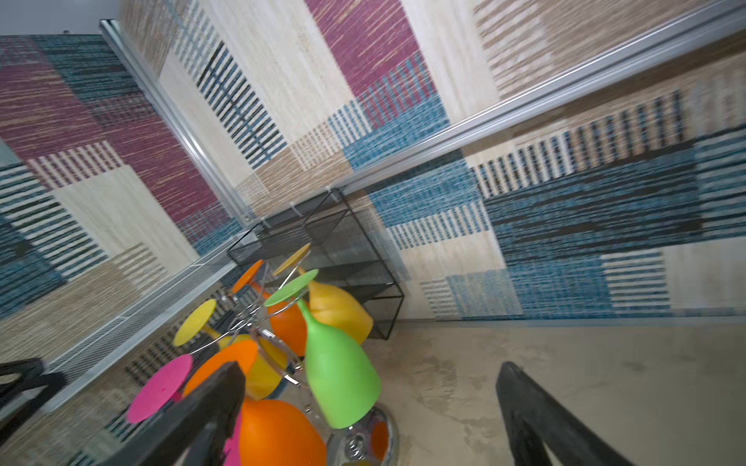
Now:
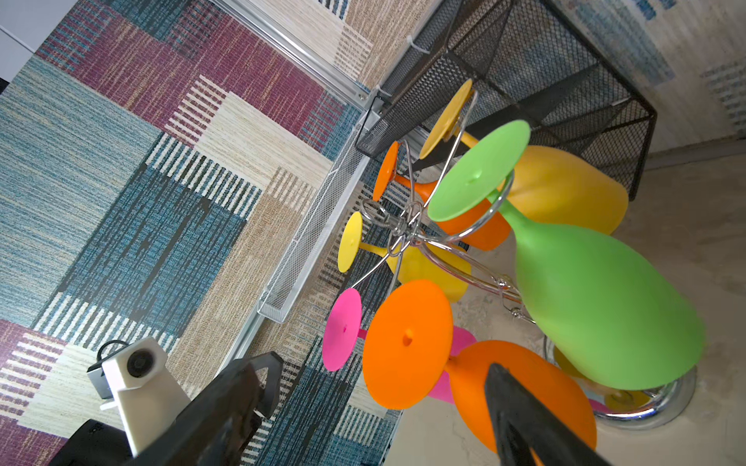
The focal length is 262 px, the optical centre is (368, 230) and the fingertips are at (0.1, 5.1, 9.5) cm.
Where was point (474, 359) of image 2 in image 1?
[262, 403]
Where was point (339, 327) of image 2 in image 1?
[158, 387]
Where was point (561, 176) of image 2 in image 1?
[344, 307]
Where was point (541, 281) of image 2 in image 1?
[315, 355]
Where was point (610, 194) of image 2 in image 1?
[363, 321]
